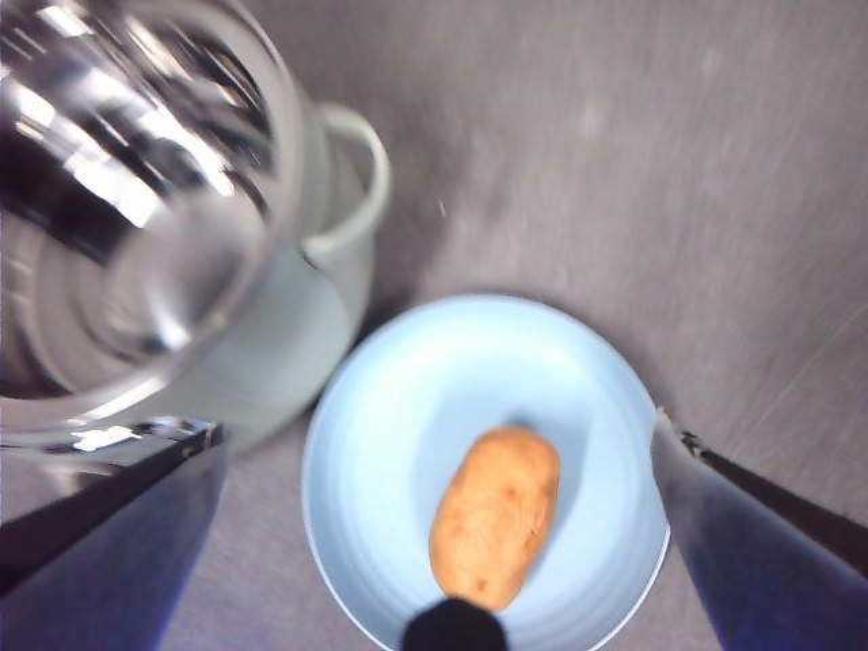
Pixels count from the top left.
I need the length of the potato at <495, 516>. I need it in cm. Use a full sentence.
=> At its longest, the potato at <495, 516> measures roughly 8.8cm.
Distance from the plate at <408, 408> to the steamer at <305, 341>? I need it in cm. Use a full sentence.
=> A string stretched from the steamer at <305, 341> to the plate at <408, 408> would measure 8.5cm.
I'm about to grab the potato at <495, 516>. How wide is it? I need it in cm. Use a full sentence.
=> The potato at <495, 516> has a width of 5.4cm.
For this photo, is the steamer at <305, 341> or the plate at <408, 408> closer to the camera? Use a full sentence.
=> The steamer at <305, 341> and the plate at <408, 408> differ in depth, and the closer of them is the steamer.
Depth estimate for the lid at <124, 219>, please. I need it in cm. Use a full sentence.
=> The photo places the lid at <124, 219> at a depth of 39.8cm.
